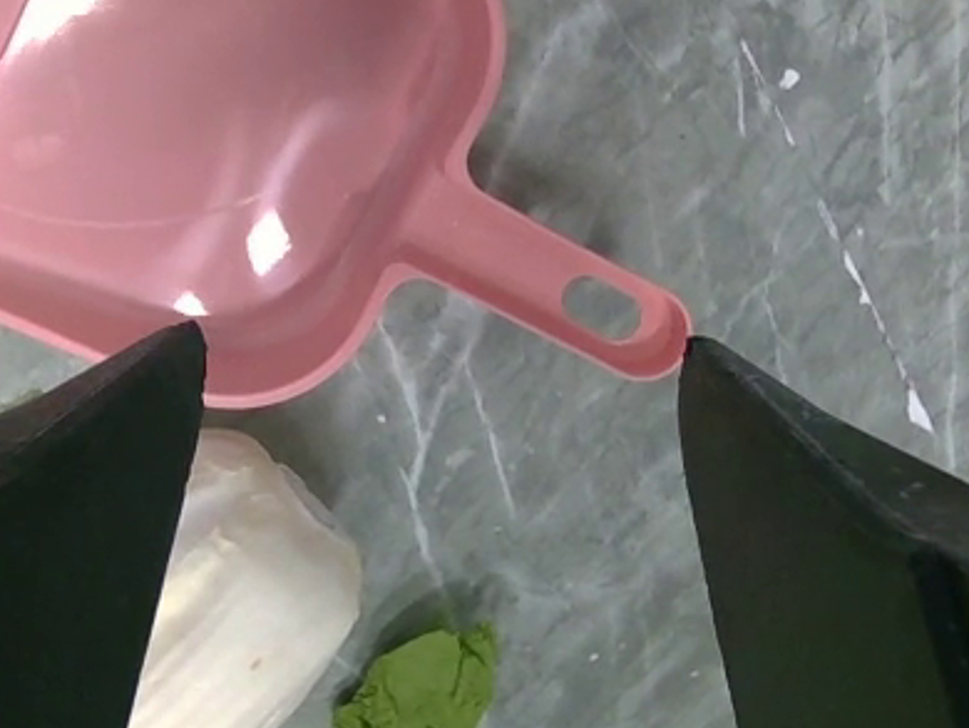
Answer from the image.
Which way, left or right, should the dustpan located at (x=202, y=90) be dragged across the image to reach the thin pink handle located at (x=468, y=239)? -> right
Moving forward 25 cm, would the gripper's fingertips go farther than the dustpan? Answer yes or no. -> yes
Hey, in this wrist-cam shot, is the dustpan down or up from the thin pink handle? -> up
